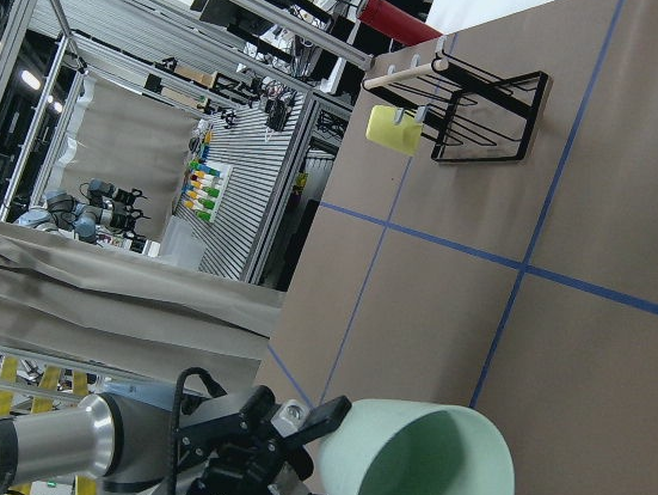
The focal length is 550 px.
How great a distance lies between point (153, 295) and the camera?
72.75 inches

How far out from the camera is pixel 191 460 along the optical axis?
1.186ft

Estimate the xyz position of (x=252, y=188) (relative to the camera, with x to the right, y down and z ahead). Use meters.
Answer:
(-0.316, -0.245, 2.282)

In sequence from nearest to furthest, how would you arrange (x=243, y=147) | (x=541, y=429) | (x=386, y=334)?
1. (x=541, y=429)
2. (x=386, y=334)
3. (x=243, y=147)

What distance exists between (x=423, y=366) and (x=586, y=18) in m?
0.550

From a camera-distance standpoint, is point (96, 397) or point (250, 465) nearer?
point (250, 465)

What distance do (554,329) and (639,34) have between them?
14.58 inches

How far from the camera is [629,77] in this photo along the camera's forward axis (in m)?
0.641

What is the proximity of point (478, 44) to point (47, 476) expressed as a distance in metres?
0.949

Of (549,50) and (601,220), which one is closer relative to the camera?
(601,220)

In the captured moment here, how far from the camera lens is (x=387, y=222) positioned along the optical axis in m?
1.083

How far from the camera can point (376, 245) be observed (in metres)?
1.097

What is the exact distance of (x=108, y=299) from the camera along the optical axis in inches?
72.03

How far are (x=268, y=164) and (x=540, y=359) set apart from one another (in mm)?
1679

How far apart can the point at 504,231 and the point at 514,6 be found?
587 mm

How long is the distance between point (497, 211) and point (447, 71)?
8.43 inches

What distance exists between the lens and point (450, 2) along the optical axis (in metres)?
1.354

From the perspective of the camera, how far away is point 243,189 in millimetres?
2421

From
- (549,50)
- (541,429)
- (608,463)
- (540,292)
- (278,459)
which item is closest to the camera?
(278,459)

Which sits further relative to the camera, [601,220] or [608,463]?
[601,220]

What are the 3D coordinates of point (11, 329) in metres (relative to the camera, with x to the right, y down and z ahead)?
(-0.991, 0.255, 1.751)

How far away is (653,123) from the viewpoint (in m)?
0.594

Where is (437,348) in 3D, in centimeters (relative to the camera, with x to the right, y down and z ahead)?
(16.3, 15.1, 82.4)
